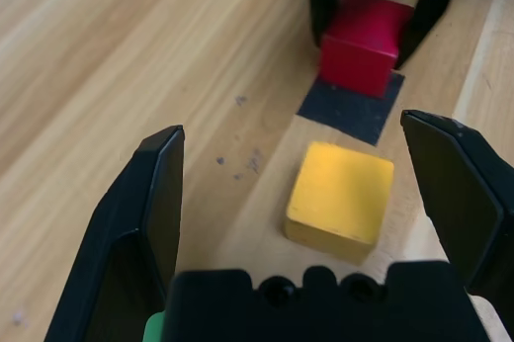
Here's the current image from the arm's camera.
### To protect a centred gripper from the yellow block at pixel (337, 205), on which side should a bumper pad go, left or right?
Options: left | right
right

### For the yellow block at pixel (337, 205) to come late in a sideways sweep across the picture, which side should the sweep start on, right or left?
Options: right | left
left

